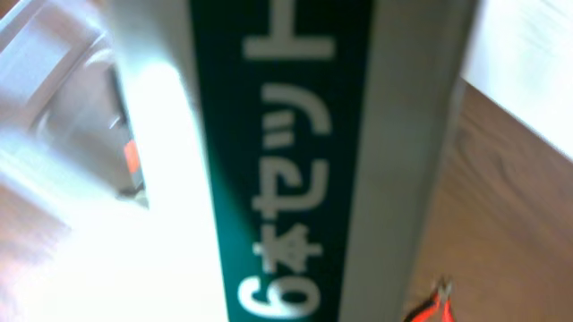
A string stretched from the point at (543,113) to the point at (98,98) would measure 617mm.
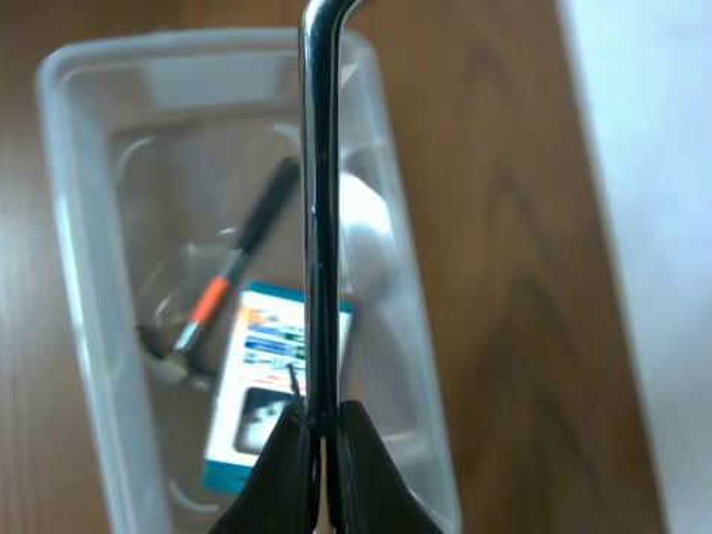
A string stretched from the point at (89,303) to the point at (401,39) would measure 327mm.
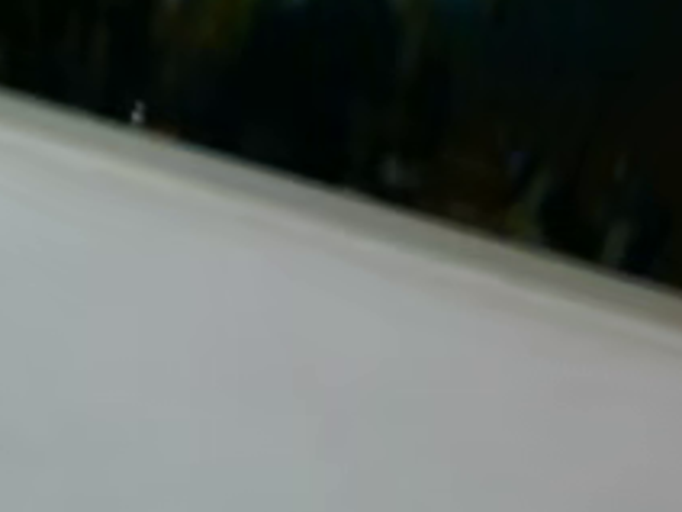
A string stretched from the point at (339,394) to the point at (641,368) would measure 183mm.
